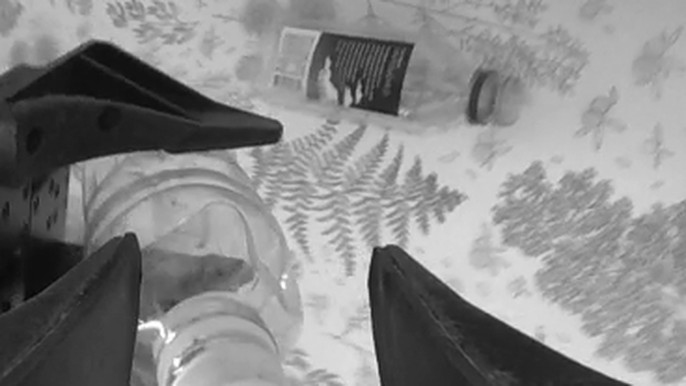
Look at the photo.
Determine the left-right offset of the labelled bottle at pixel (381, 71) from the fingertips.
Right: 6.5 cm.
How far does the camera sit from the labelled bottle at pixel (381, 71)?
Approx. 40.0 cm.
